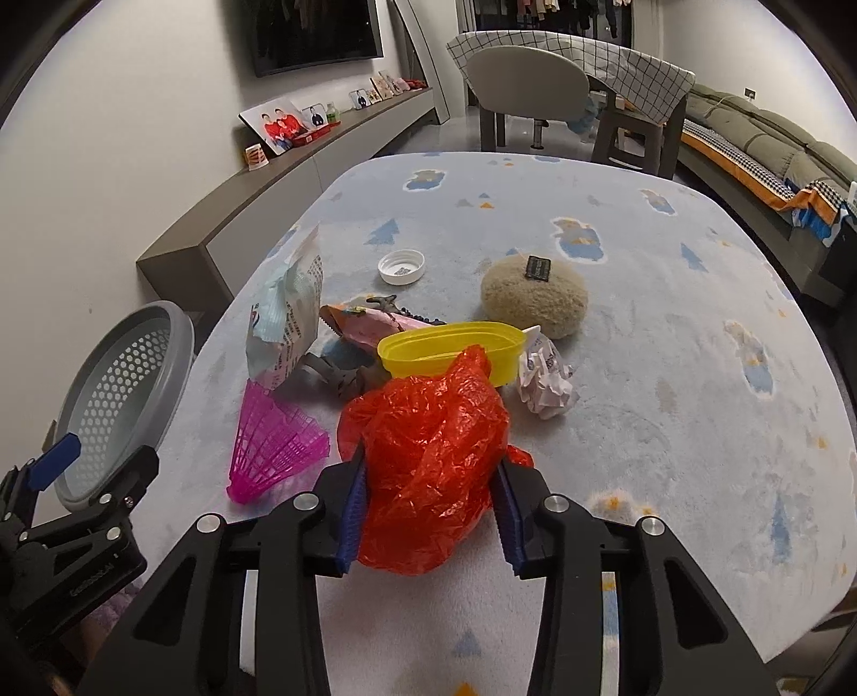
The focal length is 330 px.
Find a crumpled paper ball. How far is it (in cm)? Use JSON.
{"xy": [546, 383], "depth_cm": 16.7}
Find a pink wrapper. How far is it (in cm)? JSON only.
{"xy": [369, 324], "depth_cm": 20.0}
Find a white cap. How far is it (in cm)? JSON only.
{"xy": [401, 267], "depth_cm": 28.0}
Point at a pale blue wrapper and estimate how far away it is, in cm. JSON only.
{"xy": [286, 321], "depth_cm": 14.4}
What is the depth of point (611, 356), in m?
0.207
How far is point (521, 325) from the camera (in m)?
0.205
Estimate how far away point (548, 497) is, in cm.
7.6
